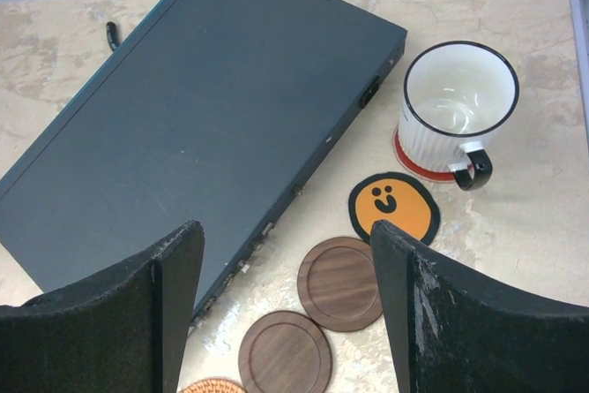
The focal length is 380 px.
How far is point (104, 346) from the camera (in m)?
0.07
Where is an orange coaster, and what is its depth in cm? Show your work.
Pixel: (391, 198)
Edge pixels: (348, 206), (438, 209)
Size in pixels = √((438 - 348)² + (209 - 206)²) = 90 px
Real size ≈ 8.8 cm
Distance = focal length × real size / size in pixels = 380 × 8.8 / 90 = 37.2 cm
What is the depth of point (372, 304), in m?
0.36
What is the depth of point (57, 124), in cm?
44.9
